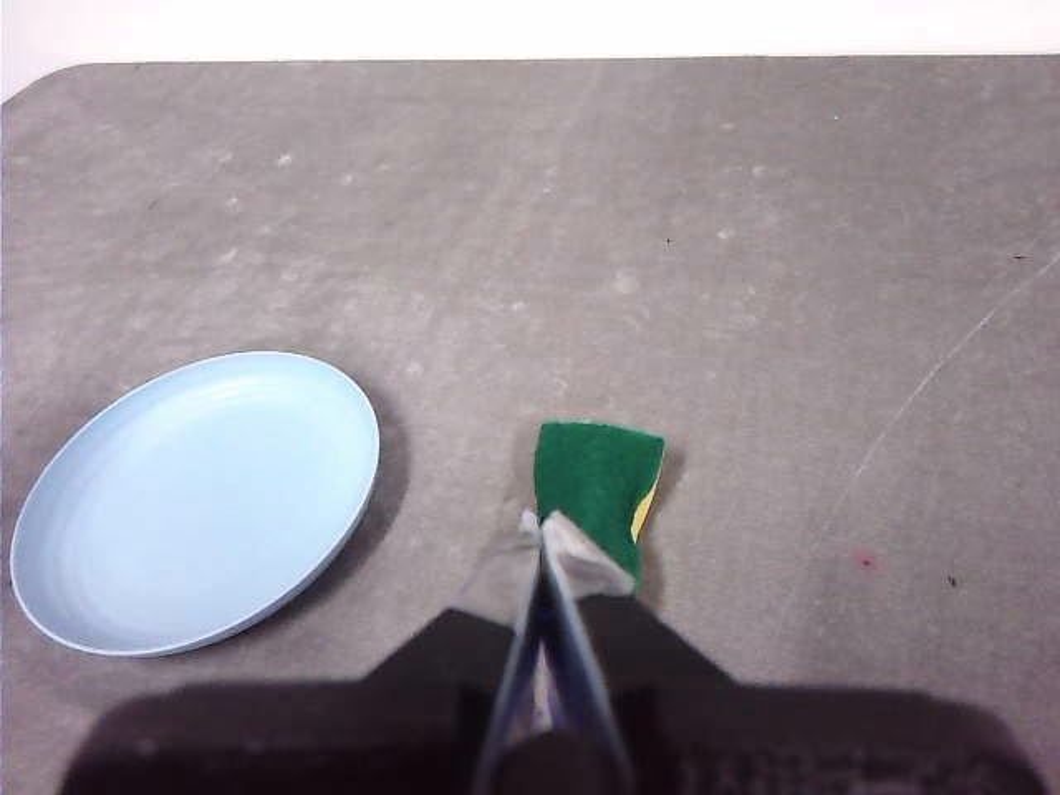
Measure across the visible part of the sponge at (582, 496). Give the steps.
Physical size ≈ 5.7 cm
Endpoints: (535, 488), (648, 509)
Apparent size = √((648 - 535)² + (509 - 488)²) = 115 px
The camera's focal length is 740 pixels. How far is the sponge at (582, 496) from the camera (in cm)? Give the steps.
Distance = focal length · physical size / apparent size = 740 · 5.7 / 115 = 36.7 cm
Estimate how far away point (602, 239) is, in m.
0.549
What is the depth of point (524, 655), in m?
0.101
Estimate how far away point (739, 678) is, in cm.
32.9
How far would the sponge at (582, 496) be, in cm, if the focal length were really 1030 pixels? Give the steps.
Distance = focal length · physical size / apparent size = 1030 · 5.7 / 115 = 51.1 cm
